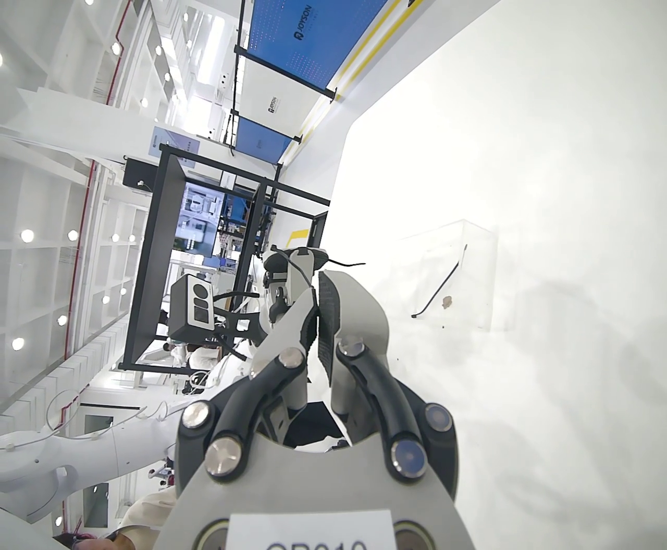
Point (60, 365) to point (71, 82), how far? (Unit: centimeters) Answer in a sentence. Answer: The actual distance between point (60, 365) and point (71, 82) is close to 333.4 cm.
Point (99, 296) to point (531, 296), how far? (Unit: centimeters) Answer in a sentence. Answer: The actual distance between point (99, 296) and point (531, 296) is close to 491.1 cm.
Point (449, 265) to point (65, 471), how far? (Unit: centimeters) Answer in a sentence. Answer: The actual distance between point (449, 265) and point (65, 471) is close to 63.8 cm.
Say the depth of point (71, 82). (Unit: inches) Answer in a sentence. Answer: Looking through the camera, point (71, 82) is about 96.3 in away.
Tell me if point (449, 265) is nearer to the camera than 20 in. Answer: yes
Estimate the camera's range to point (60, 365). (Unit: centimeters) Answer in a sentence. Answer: From the viewpoint of this photo, point (60, 365) is 293.0 cm away.
